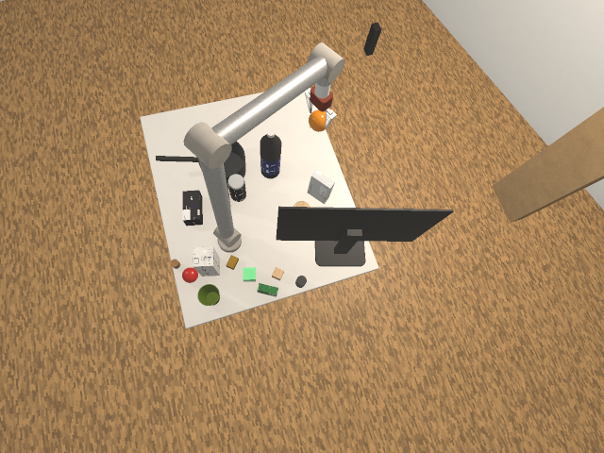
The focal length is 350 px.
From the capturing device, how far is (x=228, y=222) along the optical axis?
1240 mm

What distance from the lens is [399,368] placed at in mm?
2124

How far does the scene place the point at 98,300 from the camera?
2.089 meters

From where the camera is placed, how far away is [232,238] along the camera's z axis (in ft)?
4.520

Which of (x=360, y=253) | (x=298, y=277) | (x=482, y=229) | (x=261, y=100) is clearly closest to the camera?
(x=261, y=100)

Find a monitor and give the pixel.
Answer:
[352, 229]

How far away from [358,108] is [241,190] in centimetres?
158.4

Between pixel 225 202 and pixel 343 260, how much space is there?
0.652 meters

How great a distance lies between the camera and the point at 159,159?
1.465 m

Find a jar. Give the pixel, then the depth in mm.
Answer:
(237, 188), 1451 mm

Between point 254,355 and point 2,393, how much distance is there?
1.344m

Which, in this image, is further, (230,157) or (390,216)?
(230,157)

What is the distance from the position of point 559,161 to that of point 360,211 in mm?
1594

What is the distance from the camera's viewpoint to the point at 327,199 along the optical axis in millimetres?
1603

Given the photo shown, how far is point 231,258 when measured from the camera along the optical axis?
1.472m

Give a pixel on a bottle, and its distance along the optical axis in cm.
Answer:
(270,155), 143.2 cm

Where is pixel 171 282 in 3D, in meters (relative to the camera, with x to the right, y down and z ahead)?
(-0.796, 0.342, 2.160)

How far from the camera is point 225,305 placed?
1438mm

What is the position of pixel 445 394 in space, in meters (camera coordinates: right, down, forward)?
(0.853, 0.998, 2.101)

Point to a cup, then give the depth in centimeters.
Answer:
(209,294), 144.1 centimeters
